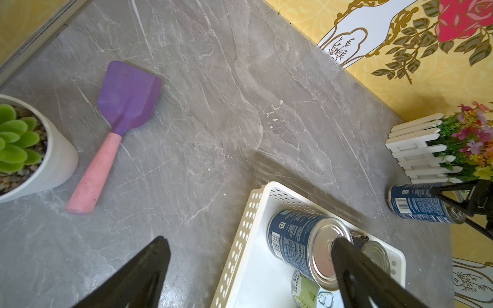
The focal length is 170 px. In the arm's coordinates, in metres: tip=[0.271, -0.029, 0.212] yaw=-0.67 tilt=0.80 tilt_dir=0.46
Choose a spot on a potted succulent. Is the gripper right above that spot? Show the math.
Potted succulent: at (53, 160)
Spot straight below the gripper: (196, 211)
Error right in the image ≈ -0.148 m
Error up in the image ≈ 0.056 m
Image right, in the arm's axes = (cos(yaw), sin(yaw)) = (cos(-0.67), sin(-0.67)) = (0.784, -0.621)
Image up, in the arm's axes = (-sin(yaw), cos(yaw)) = (0.621, 0.784)
Move = error right × image right + error up × image up = -0.148 × (0.784, -0.621) + 0.056 × (0.621, 0.784) = (-0.081, 0.136) m
Goal = tip + move = (0.271, -0.029) + (-0.081, 0.136) = (0.190, 0.107) m
Distance to move = √((-0.081)² + 0.136²) = 0.158 m
Lined up (within 0.02 m)? 0.158 ≥ 0.02, so no
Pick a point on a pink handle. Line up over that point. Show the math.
Pink handle: at (97, 172)
Spot straight below the gripper: (196, 211)
Error right in the image ≈ -0.129 m
Error up in the image ≈ 0.052 m
Image right, in the arm's axes = (cos(yaw), sin(yaw)) = (cos(-0.67), sin(-0.67)) = (0.784, -0.621)
Image up, in the arm's axes = (-sin(yaw), cos(yaw)) = (0.621, 0.784)
Move = error right × image right + error up × image up = -0.129 × (0.784, -0.621) + 0.052 × (0.621, 0.784) = (-0.069, 0.121) m
Goal = tip + move = (0.271, -0.029) + (-0.069, 0.121) = (0.202, 0.092) m
Distance to move = √((-0.069)² + 0.121²) = 0.139 m
Lined up before moving (within 0.02 m)? 0.139 ≥ 0.02, so no
